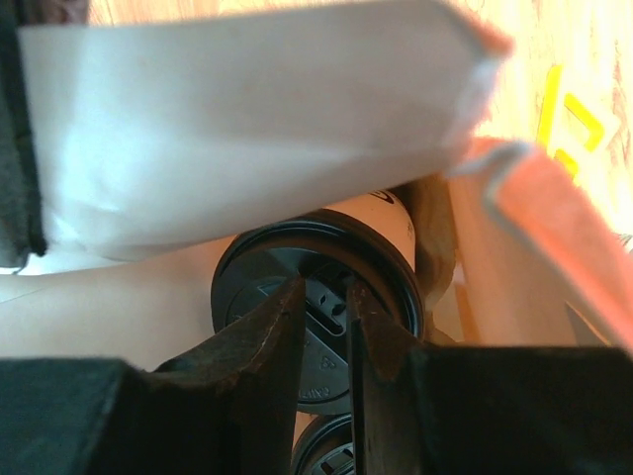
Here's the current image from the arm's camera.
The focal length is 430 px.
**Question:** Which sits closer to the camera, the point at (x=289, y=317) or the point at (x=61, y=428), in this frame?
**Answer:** point at (x=61, y=428)

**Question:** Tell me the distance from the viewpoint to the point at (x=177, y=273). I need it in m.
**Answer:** 0.273

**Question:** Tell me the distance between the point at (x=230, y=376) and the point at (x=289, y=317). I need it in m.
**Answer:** 0.050

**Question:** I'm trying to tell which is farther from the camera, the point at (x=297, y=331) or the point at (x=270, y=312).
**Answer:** point at (x=297, y=331)

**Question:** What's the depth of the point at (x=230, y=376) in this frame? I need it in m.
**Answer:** 0.066

